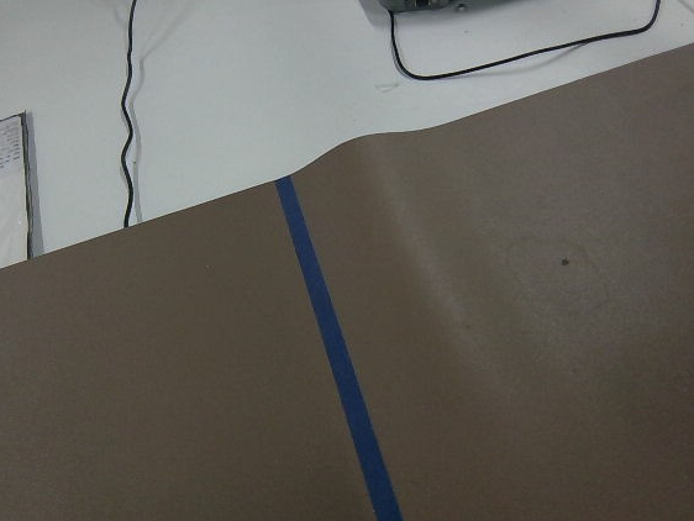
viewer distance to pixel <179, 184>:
20 inches
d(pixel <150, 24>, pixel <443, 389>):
23 inches
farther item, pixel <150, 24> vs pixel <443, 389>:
pixel <150, 24>
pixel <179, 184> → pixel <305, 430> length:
13 inches
